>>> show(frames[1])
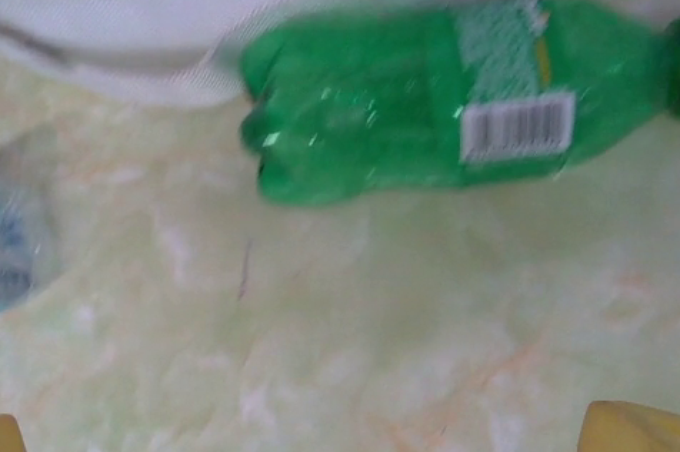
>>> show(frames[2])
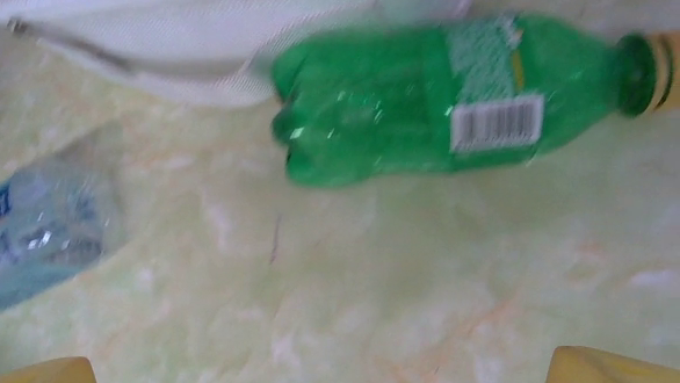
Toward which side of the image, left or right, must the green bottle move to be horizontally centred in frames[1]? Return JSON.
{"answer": "left"}

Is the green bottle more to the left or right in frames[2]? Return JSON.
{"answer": "right"}

